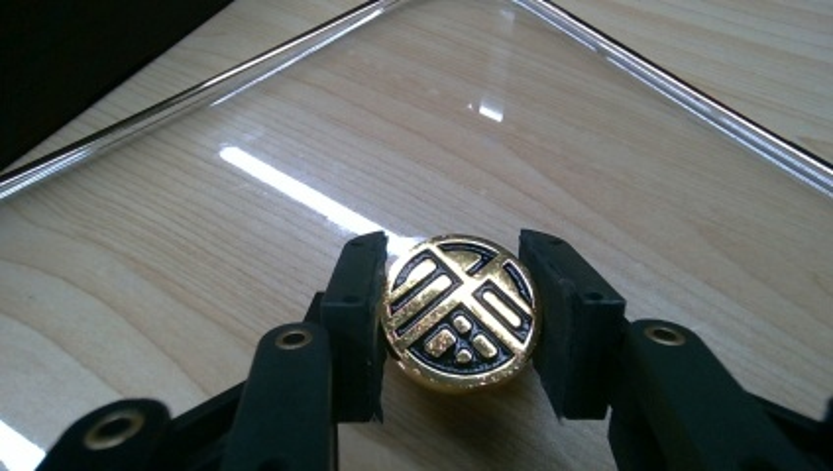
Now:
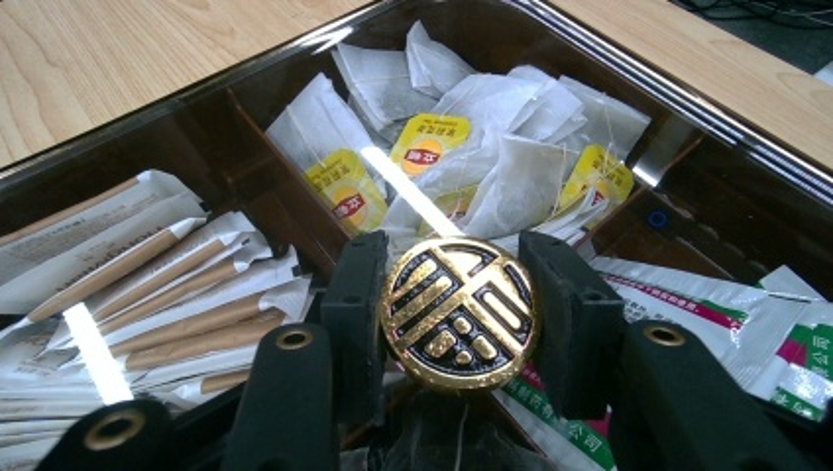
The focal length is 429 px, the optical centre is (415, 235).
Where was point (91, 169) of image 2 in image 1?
out of view
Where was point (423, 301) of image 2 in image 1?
moved
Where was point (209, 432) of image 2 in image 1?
on the gripper
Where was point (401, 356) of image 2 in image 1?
on the gripper
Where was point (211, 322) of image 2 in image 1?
out of view
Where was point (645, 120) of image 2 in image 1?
out of view
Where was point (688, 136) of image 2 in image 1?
out of view
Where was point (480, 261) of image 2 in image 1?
moved
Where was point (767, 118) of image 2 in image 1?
out of view
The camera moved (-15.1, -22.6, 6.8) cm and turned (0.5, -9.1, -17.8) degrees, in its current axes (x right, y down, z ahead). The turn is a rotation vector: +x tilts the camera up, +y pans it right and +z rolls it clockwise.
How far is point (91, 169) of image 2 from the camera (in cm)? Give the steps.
Match in image 1: out of view, so can't triangulate
Depth ≈ 14.0 cm
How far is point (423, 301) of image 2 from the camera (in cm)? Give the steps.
Match in image 1: it moved, so can't triangulate
Depth ≈ 8.4 cm
